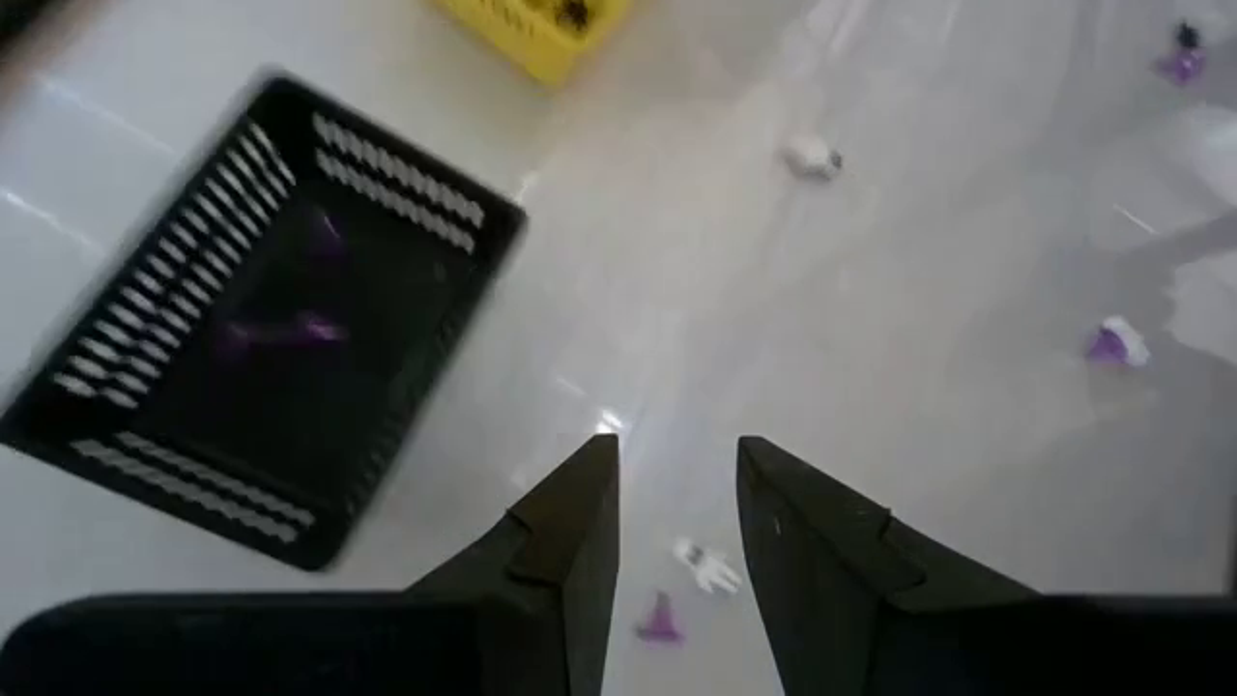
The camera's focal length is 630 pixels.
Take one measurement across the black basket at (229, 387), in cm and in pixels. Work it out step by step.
Real span ≈ 15.5 cm
Edge pixels: (157, 508), (374, 124)
Apparent span = √((374 - 157)² + (508 - 124)²) = 441 px
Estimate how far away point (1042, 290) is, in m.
0.403
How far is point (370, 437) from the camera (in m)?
0.267
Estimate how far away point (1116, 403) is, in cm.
40.5
